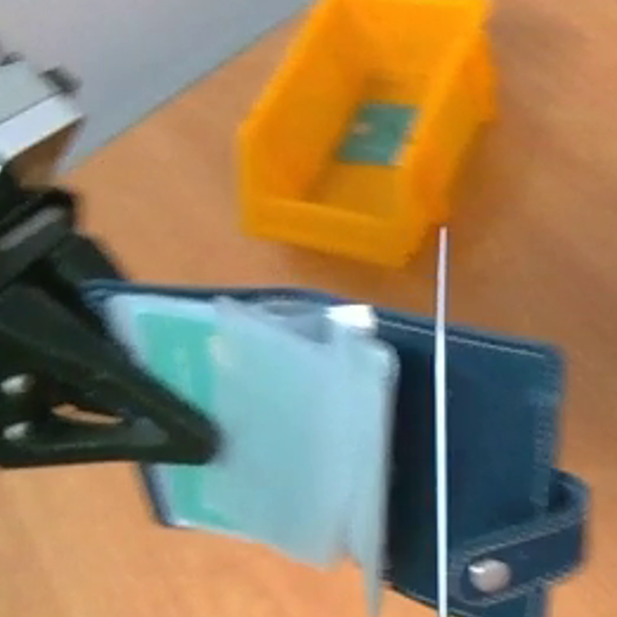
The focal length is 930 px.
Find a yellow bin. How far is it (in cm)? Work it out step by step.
Location: (358, 133)
Endpoints: (264, 95), (472, 139)
Span in pixels = √((472 - 264)² + (139 - 95)²) = 213 px
True span ≈ 13.7 cm
Distance = focal length · true span / span in pixels = 930 · 13.7 / 213 = 59.8 cm
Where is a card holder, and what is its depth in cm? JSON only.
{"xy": [516, 509], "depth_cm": 26.3}
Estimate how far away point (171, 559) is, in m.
0.534
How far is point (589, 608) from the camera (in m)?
0.471
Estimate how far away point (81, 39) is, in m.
0.723
